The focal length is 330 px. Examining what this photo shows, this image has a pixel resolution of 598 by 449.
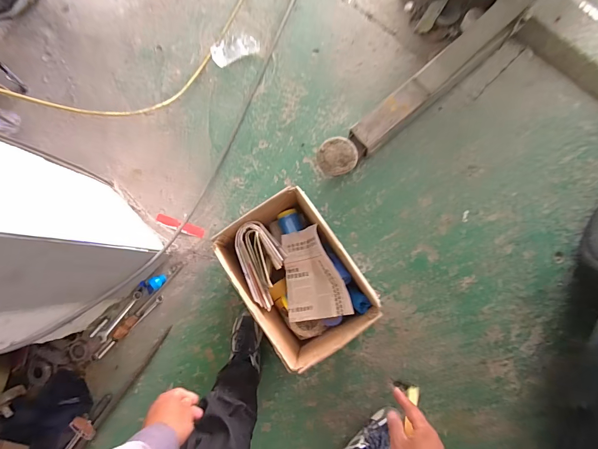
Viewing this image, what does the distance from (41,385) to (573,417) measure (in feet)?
5.217

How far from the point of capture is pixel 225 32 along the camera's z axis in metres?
1.328

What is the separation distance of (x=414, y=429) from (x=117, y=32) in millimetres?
1669

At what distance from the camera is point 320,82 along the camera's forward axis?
1273mm

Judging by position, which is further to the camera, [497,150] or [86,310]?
[497,150]

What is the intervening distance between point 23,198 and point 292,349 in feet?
2.796

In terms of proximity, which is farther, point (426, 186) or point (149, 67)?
point (149, 67)

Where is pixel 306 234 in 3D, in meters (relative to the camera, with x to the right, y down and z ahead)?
(0.022, 0.031, 1.014)

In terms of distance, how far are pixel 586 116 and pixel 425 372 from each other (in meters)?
1.051

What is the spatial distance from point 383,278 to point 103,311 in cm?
97.8

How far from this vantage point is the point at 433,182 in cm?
120.2

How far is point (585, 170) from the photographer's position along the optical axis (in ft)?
3.796

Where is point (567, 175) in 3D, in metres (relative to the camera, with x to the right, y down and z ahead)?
(0.937, -0.172, 1.161)

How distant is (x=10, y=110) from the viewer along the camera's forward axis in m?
1.298

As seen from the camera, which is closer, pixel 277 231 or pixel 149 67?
pixel 277 231

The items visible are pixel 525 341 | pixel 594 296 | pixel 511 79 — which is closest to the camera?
pixel 594 296

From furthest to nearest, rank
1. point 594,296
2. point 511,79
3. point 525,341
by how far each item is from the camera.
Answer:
point 511,79 > point 525,341 > point 594,296

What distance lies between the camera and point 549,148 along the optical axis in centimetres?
118.1

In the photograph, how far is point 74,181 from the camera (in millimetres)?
1111

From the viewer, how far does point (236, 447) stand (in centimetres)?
67.2

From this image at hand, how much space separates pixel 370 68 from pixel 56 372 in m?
1.609

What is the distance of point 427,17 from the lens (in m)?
1.259

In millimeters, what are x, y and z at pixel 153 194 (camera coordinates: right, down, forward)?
(-550, -113, 1259)
